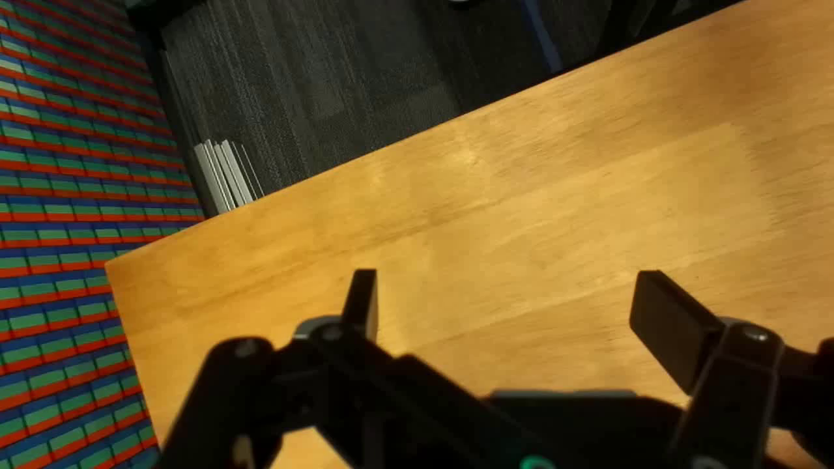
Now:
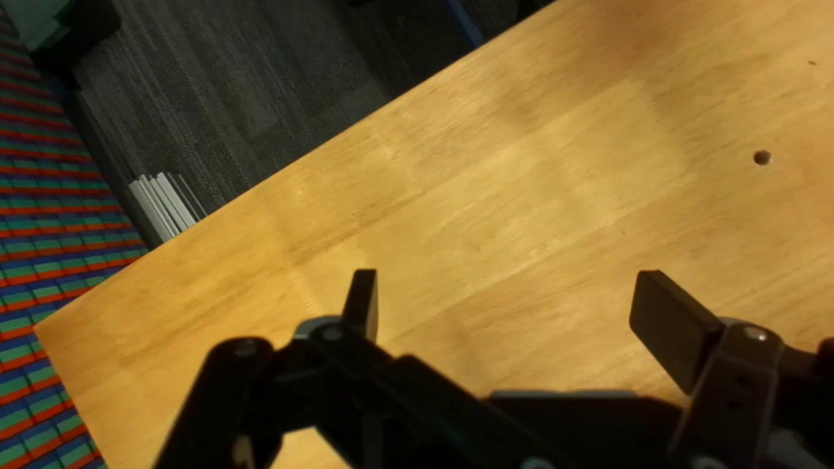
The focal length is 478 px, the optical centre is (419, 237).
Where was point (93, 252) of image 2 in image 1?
[153, 204]
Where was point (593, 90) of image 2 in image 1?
[690, 129]
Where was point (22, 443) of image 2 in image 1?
[63, 369]
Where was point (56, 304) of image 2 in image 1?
[114, 246]
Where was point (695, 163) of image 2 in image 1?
[785, 220]
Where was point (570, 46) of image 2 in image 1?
[674, 81]
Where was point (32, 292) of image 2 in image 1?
[95, 230]
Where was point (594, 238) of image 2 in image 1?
hidden
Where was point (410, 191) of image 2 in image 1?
[485, 198]
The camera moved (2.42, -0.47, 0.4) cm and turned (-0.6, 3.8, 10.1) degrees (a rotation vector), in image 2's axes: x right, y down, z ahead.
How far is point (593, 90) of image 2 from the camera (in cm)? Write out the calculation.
Same point in image 1: (690, 129)
Lens distortion: small
Corrected for the turn = (690, 129) rotated by (0.6, -3.8, -10.1) degrees = (628, 86)
Shift in x = 628 - 593 = 35 px
Pixels from centre = 628 - 419 = 209 px
Depth = (focal length × move right - pixels from centre × move ahead) / shift = (478 × 2.42 - 209 × 0.4) / 35 = (1156.76 - 83.6) / 35 = 1073.16 / 35 = 30.7 cm
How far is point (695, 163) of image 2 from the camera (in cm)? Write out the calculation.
Same point in image 1: (785, 220)
Lens distortion: small
Corrected for the turn = (785, 220) rotated by (0.6, -3.8, -10.1) degrees = (729, 158)
Shift in x = 729 - 695 = 34 px
Pixels from centre = 729 - 419 = 310 px
Depth = (focal length × move right - pixels from centre × move ahead) / shift = (478 × 2.42 - 310 × 0.4) / 34 = (1156.76 - 124) / 34 = 1032.76 / 34 = 30.4 cm
